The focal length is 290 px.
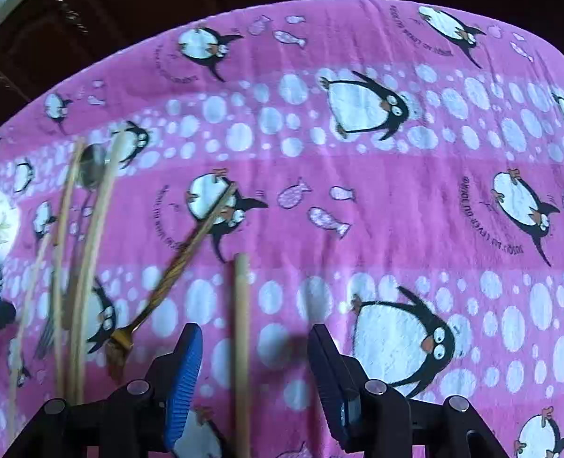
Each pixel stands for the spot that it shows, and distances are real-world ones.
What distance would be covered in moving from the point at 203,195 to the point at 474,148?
17.4 cm

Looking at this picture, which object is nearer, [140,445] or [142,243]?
[140,445]

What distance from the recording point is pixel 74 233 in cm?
18.8

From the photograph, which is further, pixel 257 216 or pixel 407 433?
pixel 257 216

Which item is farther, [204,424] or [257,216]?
[257,216]

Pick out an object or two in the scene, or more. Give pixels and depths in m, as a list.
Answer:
- patterned handle [171, 273]: 0.154 m
- chopsticks [90, 254]: 0.170 m

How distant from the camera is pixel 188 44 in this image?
0.193m

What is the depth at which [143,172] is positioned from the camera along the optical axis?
19.5 centimetres

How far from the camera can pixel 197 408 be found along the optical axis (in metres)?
0.119

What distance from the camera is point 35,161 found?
251 millimetres

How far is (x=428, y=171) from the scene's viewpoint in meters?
0.151

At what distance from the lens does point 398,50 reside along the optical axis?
6.37 inches

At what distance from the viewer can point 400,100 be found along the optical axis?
0.537 ft

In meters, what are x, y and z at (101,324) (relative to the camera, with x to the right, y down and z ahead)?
(-0.113, 0.059, 0.149)

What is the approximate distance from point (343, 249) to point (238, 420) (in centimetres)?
9.8

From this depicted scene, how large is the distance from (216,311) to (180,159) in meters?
0.111

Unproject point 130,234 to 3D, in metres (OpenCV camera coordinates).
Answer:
(-0.100, 0.002, 0.174)

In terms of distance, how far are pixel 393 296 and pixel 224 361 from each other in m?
0.087
